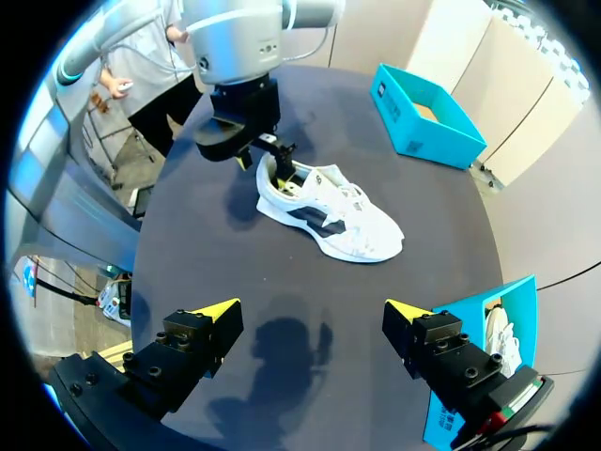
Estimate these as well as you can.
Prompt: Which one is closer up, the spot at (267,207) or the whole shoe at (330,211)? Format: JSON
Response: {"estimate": "whole shoe at (330,211)"}

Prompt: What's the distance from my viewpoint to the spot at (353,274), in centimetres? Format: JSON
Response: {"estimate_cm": 35.2}

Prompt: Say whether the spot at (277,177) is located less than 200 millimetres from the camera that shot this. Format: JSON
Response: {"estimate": false}

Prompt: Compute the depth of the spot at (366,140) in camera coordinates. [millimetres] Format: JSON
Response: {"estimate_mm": 492}

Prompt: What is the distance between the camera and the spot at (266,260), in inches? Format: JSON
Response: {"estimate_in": 13.6}

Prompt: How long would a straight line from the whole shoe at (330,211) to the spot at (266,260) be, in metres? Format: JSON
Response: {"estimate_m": 0.144}

